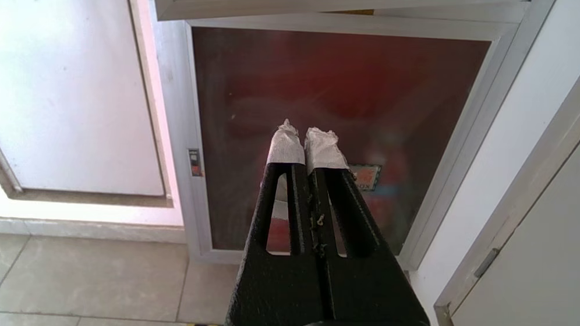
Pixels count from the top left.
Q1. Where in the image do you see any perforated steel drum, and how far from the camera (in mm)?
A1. I don't see the perforated steel drum anywhere in the frame.

